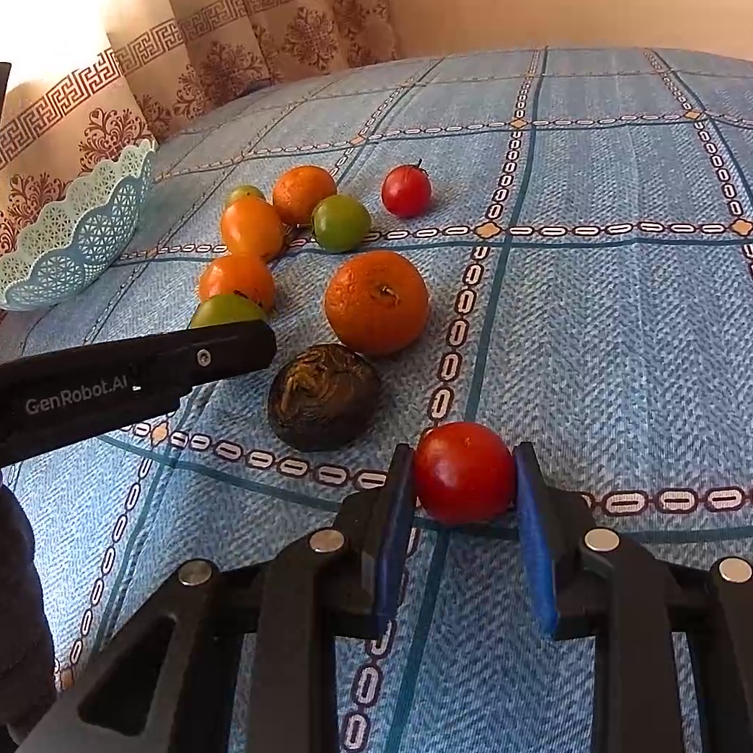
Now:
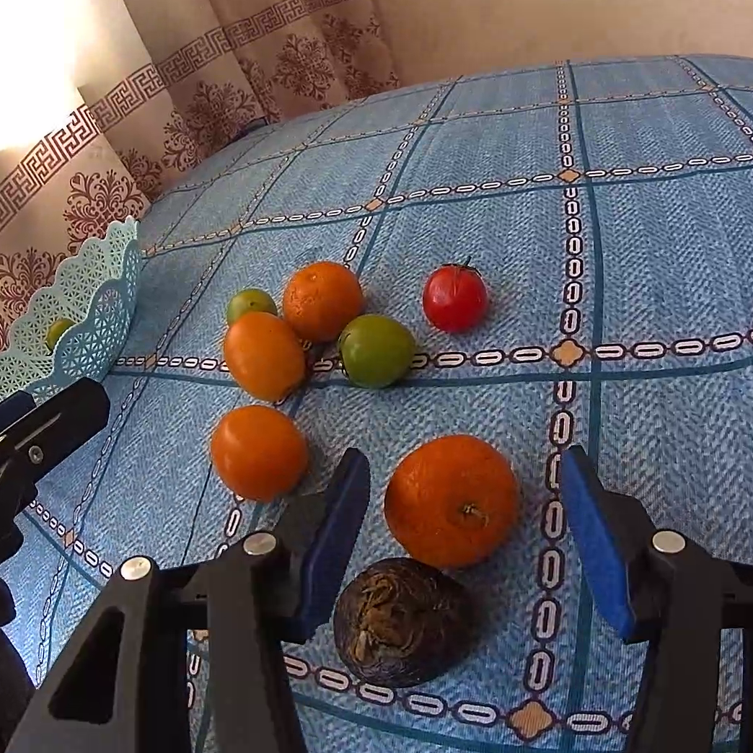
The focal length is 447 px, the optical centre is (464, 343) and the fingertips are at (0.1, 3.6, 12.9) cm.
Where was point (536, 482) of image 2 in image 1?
[447, 308]
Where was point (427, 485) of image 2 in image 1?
[356, 271]
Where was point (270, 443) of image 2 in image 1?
[247, 272]
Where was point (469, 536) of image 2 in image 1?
[383, 312]
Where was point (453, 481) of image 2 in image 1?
[376, 270]
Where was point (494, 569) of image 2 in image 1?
[404, 367]
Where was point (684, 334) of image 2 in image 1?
[584, 222]
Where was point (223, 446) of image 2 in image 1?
[208, 277]
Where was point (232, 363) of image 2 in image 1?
[225, 234]
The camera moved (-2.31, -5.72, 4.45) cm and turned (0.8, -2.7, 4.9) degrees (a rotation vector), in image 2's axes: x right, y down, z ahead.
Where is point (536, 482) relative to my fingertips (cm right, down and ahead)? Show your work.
Match in image 1: (447, 308)
Lens distortion: small
Corrected for the turn = (447, 308) rotated by (-0.8, 2.7, -4.9) degrees = (465, 315)
Disparity in y = 315 - 482 = -167 px
Pixels from centre = 315 - 343 = -28 px
Depth = (focal length * move down - pixels from centre * move ahead) / disparity = (447 * (-5.72) - (-28) * 4.45) / (-167) = (-2556.84 - (-124.6)) / (-167) = -2432.24 / (-167) = 14.6 cm
Right of the camera ≈ 2.5 cm
Down from the camera ≈ 4.8 cm
Offset = (right, down, depth) - fingertips = (2.5, 4.8, 14.6) - (0.1, 3.6, 12.9) = (2.4, 1.2, 1.7) cm
Is that point where the fingertips would close? maybe
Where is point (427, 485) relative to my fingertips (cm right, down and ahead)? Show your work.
Match in image 1: (356, 271)
Lens distortion: small
Corrected for the turn = (356, 271) rotated by (-0.8, 2.7, -4.9) degrees = (373, 287)
Disparity in y = 287 - 485 = -198 px
Pixels from centre = 287 - 343 = -56 px
Depth = (focal length * move down - pixels from centre * move ahead) / disparity = (447 * (-5.72) - (-56) * 4.45) / (-198) = (-2556.84 - (-249.2)) / (-198) = -2307.64 / (-198) = 11.7 cm
Right of the camera ≈ -1.0 cm
Down from the camera ≈ 3.9 cm
Offset = (right, down, depth) - fingertips = (-1.0, 3.9, 11.7) - (0.1, 3.6, 12.9) = (-1.1, 0.3, -1.2) cm
Is that point where the fingertips would close? yes
